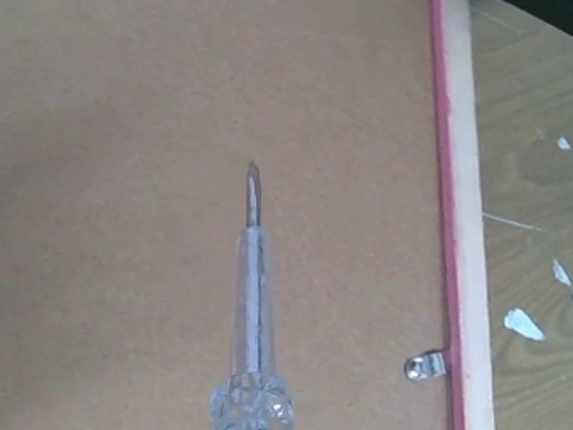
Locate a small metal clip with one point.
(427, 365)

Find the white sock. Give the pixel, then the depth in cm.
I don't see a white sock.

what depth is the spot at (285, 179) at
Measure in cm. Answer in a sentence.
It's 22.4 cm away.

